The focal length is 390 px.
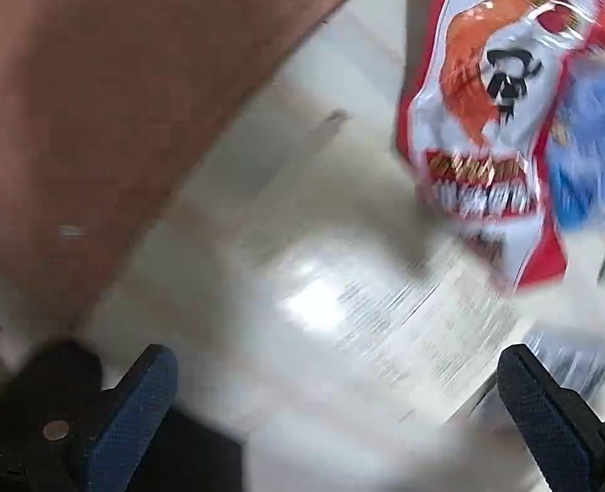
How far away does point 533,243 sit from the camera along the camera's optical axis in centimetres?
18.2

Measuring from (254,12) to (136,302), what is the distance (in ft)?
0.427

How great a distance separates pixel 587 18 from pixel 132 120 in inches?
10.04

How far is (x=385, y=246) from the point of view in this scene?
168mm

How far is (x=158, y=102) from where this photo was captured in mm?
142

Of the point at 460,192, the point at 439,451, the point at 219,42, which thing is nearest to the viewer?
the point at 219,42

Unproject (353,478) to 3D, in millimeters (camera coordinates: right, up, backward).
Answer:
(27, -135, -197)

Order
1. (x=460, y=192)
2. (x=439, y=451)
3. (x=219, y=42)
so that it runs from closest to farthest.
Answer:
(x=219, y=42)
(x=460, y=192)
(x=439, y=451)

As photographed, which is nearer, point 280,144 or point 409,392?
point 280,144

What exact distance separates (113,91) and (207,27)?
0.150ft

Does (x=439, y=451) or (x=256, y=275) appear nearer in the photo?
(x=256, y=275)

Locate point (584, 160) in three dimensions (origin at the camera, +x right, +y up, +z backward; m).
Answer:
(0.160, 0.048, -0.178)

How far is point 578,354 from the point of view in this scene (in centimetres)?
21.0

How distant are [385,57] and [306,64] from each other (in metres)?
0.035

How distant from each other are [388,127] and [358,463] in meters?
0.175

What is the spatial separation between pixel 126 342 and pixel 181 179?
76 millimetres

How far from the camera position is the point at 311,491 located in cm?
108.2

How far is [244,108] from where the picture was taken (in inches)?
5.84

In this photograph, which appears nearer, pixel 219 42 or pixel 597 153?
pixel 219 42

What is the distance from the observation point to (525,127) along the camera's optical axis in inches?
6.68

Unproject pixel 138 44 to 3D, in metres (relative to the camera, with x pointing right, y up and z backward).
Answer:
(-0.069, 0.080, -0.135)

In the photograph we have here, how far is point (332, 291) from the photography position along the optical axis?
16.8cm

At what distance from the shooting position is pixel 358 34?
5.85 inches
